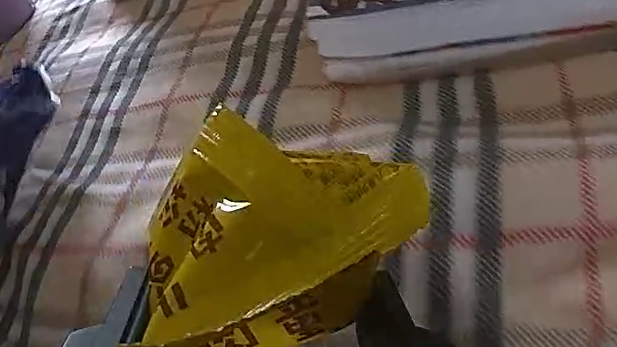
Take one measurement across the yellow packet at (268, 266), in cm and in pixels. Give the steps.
Real size ≈ 4.3 cm
Edge pixels: (149, 231), (366, 296)
Size in the image = √((366 − 149)² + (296 − 231)²) = 227 px
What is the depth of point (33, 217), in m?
0.220
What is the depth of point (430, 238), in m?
0.137
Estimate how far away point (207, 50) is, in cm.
25.3
